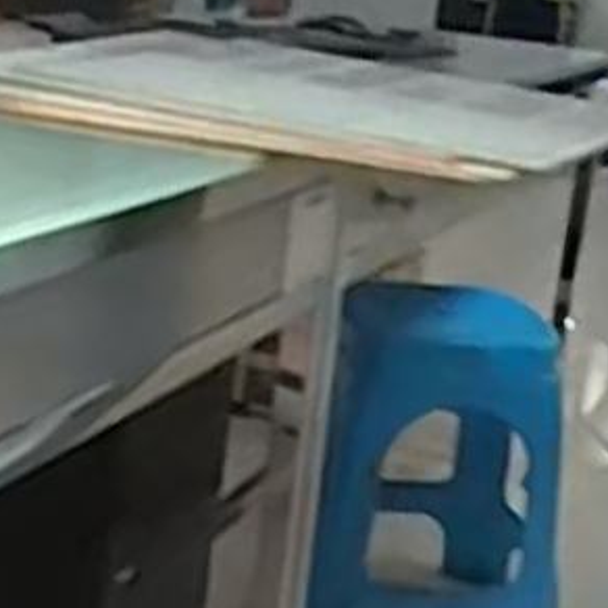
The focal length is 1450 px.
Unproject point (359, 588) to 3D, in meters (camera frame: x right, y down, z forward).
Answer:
(0.068, 0.352, 1.806)

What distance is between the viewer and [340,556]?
181.1 cm

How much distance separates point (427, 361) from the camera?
1.883 metres

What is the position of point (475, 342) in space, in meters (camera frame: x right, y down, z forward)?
(0.224, 0.050, 1.908)

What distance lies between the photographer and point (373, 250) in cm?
138.7

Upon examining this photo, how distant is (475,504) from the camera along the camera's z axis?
2111 mm

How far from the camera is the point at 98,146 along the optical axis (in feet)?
3.899

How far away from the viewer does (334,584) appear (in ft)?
5.904

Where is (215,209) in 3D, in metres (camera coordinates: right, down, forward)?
(-0.068, -0.073, 1.112)

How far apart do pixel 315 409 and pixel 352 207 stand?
7.62 inches

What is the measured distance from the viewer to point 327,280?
1.328m

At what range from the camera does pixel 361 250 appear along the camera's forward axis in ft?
4.500

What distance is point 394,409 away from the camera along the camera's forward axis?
1.821m

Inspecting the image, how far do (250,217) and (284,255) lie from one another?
0.048 meters
